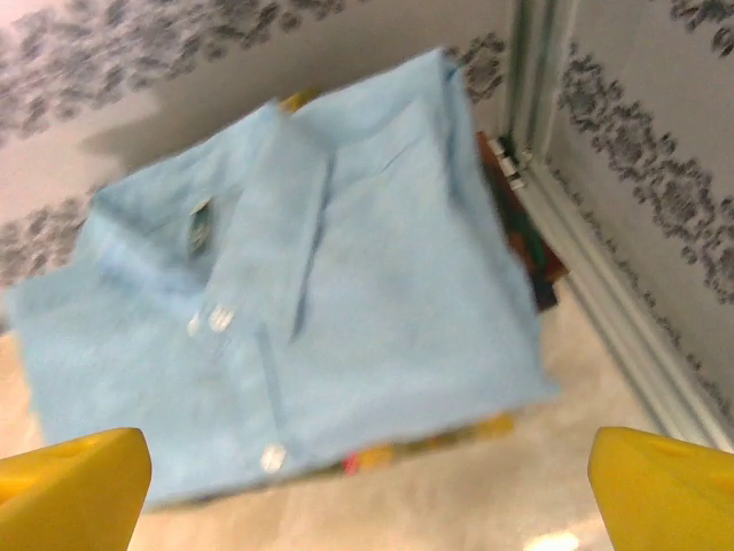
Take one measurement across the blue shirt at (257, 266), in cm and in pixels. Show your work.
Actual size ≈ 20.2 cm
Opposite edges: (215, 133), (321, 467)
Size in the image = √((321 - 215)² + (467 - 133)²) = 350 px
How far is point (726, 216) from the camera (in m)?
0.272
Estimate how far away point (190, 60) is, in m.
0.325
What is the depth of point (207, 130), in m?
0.376
